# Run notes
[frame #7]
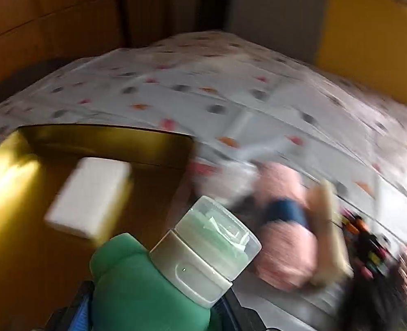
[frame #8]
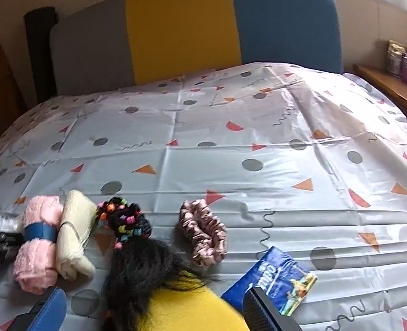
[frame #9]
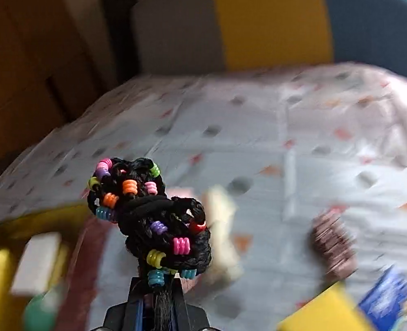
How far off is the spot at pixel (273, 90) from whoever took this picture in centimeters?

Roughly 59.8 centimeters

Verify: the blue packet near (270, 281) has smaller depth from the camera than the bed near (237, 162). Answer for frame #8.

Yes

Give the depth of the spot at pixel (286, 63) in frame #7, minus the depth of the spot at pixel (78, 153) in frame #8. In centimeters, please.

17.8 centimeters

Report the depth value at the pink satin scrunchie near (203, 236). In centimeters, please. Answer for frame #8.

Roughly 23.9 centimeters

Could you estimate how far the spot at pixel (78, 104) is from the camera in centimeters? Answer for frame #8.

Roughly 66.2 centimeters

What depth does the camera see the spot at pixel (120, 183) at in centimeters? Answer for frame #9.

Roughly 11.9 centimeters

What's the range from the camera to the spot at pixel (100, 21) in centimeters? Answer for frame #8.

Roughly 79.5 centimeters

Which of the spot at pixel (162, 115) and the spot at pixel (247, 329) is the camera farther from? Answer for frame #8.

The spot at pixel (162, 115)

